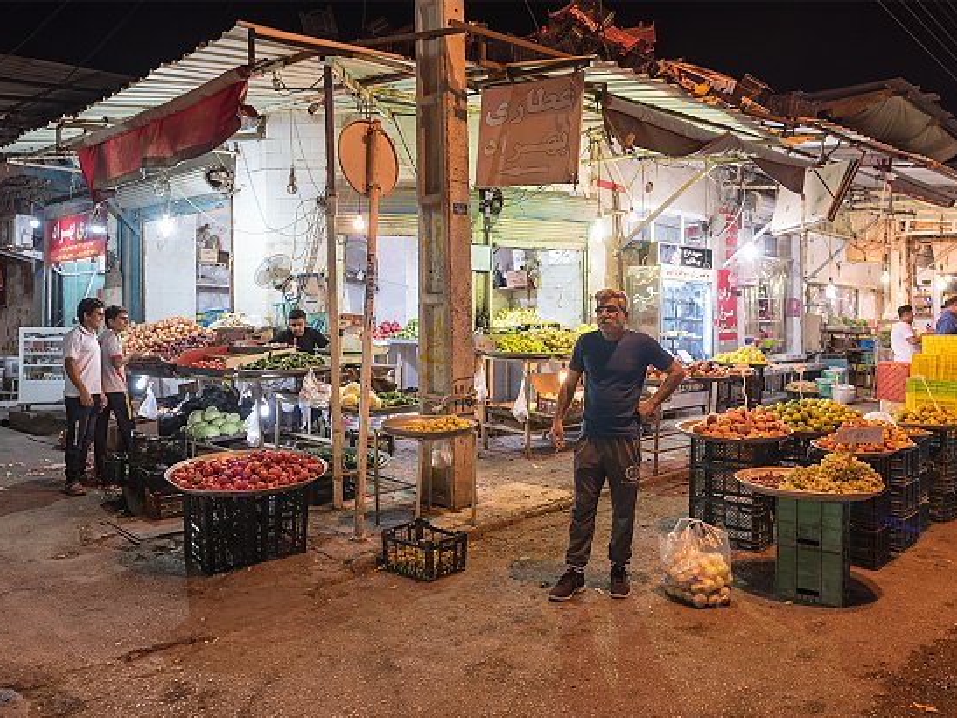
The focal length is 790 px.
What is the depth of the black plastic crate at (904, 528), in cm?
700.8
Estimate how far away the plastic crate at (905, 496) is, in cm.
689.5
